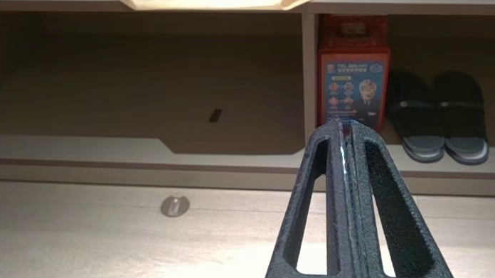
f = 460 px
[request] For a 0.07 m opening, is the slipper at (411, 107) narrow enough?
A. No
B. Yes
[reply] A.
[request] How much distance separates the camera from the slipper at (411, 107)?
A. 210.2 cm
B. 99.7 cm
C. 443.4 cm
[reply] B.
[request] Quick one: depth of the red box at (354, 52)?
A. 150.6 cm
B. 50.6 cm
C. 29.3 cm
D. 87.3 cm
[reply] D.
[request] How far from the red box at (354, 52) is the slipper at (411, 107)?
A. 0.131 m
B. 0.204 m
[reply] B.
